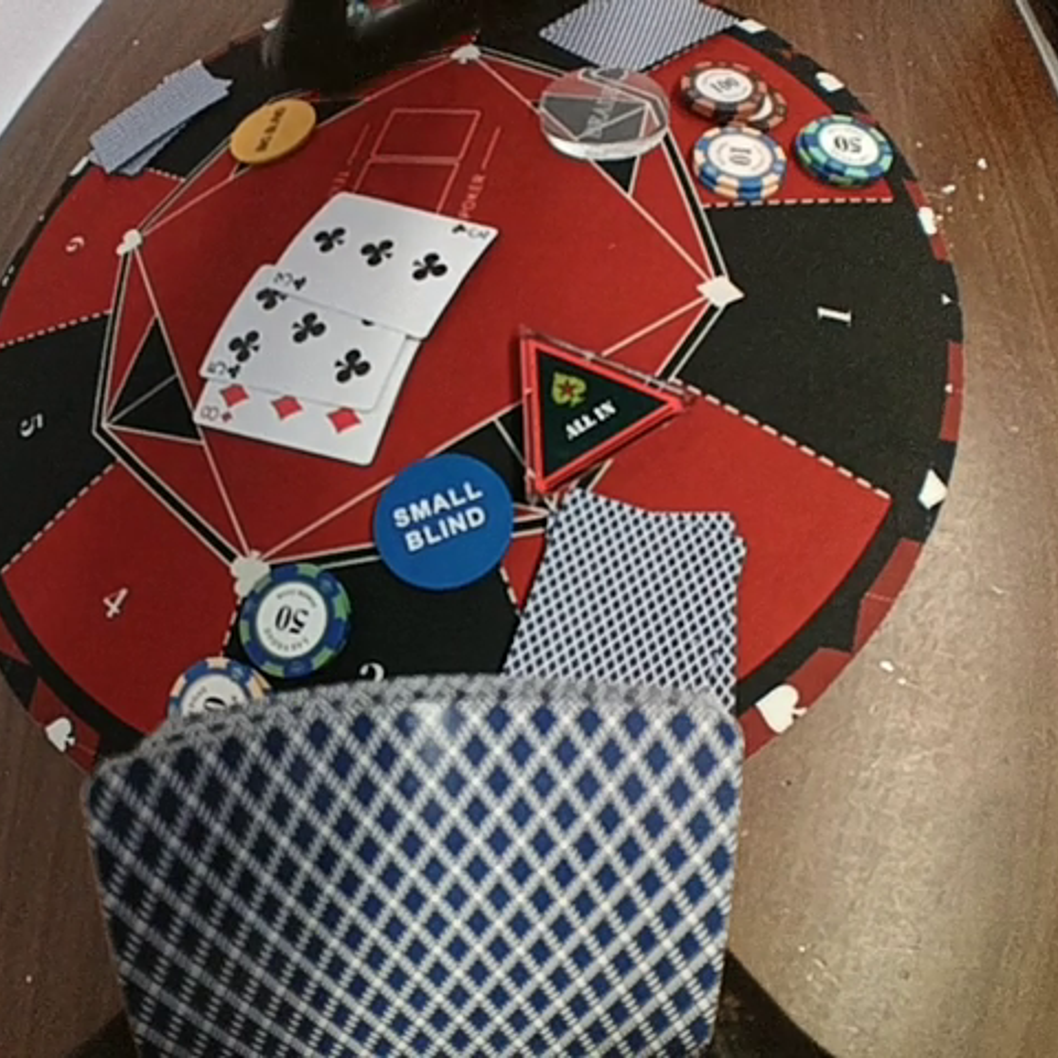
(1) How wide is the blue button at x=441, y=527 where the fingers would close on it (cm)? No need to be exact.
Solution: 5
